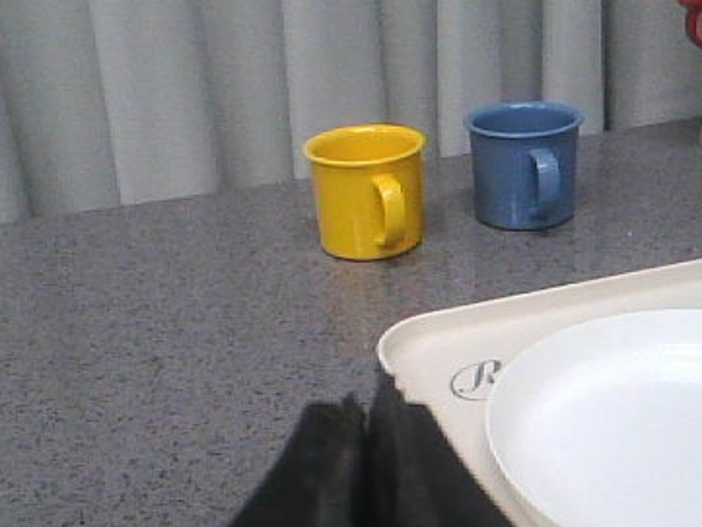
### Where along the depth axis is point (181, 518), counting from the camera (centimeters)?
38.8 cm

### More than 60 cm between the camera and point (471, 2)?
Yes

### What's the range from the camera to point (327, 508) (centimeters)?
9.2 cm

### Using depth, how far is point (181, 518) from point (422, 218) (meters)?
0.299 m

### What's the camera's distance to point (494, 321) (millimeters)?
511 mm

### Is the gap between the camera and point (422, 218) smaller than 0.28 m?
No

